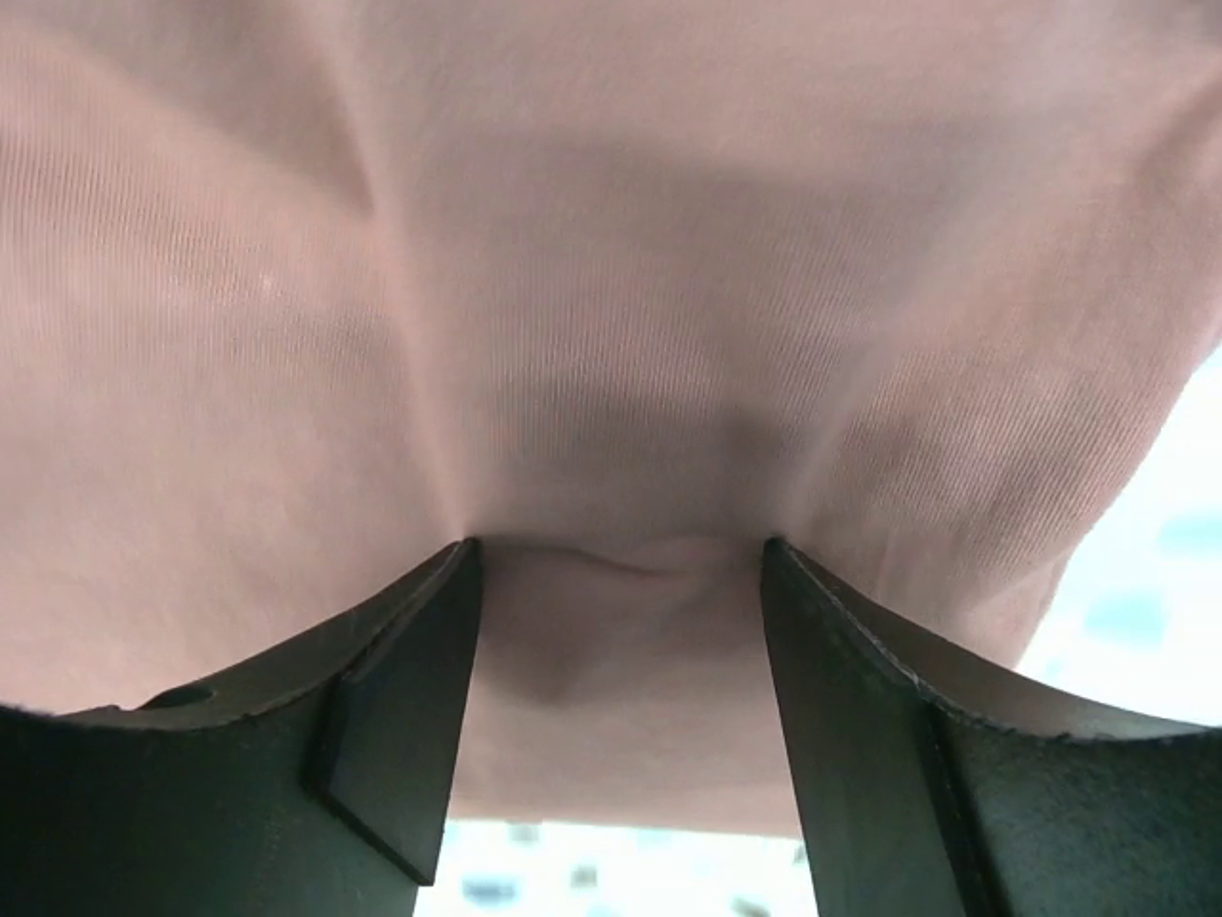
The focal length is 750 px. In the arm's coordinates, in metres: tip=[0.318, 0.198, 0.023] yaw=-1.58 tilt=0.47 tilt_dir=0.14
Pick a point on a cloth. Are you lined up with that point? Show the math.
Cloth: pixel (621, 291)
Spot straight below the gripper: (620, 553)
Offset right in the picture ≈ 0.001 m
Offset up in the picture ≈ 0.054 m
Picture right, in the arm's axes = (cos(yaw), sin(yaw)) = (cos(-1.58), sin(-1.58)) = (-0.009, -1.000)
Picture up, in the arm's axes = (-sin(yaw), cos(yaw)) = (1.000, -0.009)
Move = offset right · picture right + offset up · picture up = 0.001 · (-0.009, -1.000) + 0.054 · (1.000, -0.009) = (0.054, -0.001) m
Target = tip + move = (0.318, 0.198) + (0.054, -0.001) = (0.372, 0.197) m
Distance to move = √(0.054² + (-0.001)²) = 0.054 m
Lined up (within 0.02 m)? 0.054 ≥ 0.02, so no
